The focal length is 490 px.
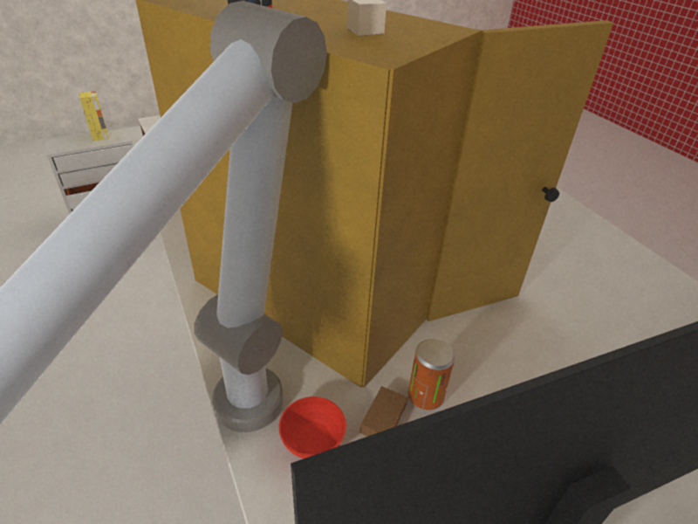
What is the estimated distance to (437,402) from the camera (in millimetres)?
867

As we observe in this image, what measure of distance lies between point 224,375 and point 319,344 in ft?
0.65

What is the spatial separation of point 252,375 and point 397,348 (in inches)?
12.35

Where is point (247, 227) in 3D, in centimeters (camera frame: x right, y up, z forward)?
(-13.2, 4.5, 64.2)

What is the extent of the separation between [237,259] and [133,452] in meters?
1.24

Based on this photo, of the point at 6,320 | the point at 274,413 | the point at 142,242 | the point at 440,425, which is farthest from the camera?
the point at 274,413

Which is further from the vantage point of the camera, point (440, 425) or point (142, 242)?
point (142, 242)

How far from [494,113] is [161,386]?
1.52 metres

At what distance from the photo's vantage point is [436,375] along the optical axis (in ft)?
2.67

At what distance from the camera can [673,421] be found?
503 millimetres

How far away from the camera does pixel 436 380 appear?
0.82 m

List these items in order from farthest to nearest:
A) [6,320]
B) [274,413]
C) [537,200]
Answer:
[537,200] → [274,413] → [6,320]

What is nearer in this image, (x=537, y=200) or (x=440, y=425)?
(x=440, y=425)

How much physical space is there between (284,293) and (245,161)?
0.36 metres

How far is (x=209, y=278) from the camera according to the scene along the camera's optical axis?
1073mm

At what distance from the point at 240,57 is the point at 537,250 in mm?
967

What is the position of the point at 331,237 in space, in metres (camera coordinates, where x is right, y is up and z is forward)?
(-0.027, 0.038, 0.753)

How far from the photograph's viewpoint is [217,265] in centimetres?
102.2

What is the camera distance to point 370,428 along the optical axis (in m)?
0.82

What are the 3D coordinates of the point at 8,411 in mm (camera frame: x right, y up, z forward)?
(-275, -121, 399)

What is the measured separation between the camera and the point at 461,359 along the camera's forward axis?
975 millimetres

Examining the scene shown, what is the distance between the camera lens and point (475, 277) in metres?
1.02
